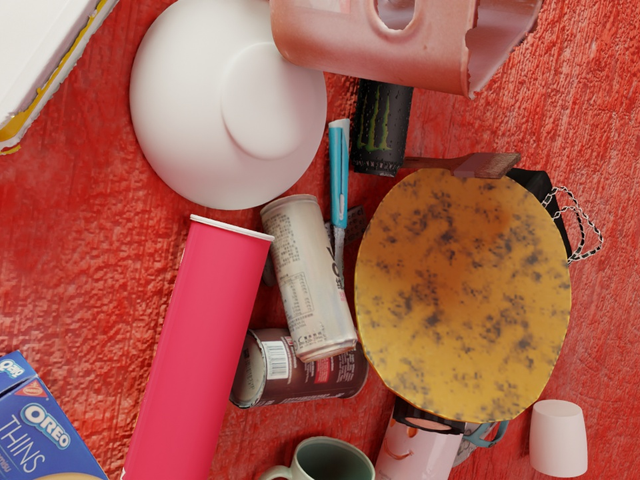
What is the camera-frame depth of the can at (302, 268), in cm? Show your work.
Edge pixels: (283, 197), (329, 357)
Physical size across the line of sight ≈ 14.2 cm
Apparent size = √((329 − 283)² + (357 − 197)²) = 166 px
Focal length ≈ 610 px
Distance = focal length × physical size ÷ apparent size = 610 × 14.2 ÷ 166 = 52.2 cm
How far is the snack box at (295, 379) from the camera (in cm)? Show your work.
Edge pixels: (235, 372), (369, 366)
Physical size across the line of sight ≈ 12.3 cm
Apparent size = √((369 − 235)² + (372 − 366)²) = 134 px
Distance = focal length × physical size ÷ apparent size = 610 × 12.3 ÷ 134 = 56.0 cm
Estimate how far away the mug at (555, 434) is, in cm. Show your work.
Edge pixels: (558, 399), (558, 477)
Physical size across the line of sight ≈ 11.8 cm
Apparent size = 477 − 399 = 78 px
Distance = focal length × physical size ÷ apparent size = 610 × 11.8 ÷ 78 = 92.3 cm
